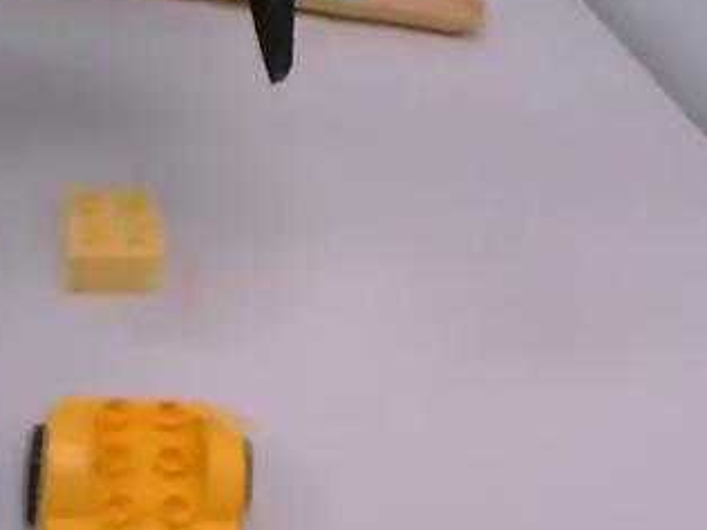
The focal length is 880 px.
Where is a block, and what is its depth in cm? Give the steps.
Position in the image: (112, 242)
Edge pixels: (112, 186), (112, 291)
Size in pixels = 291 − 186 = 105 px
Real size ≈ 4.0 cm
Distance from the camera = focal length × real size ÷ size in pixels = 880 × 4.0 ÷ 105 = 33.5 cm
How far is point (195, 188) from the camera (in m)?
0.374
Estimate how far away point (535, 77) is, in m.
0.556
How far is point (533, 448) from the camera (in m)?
0.328
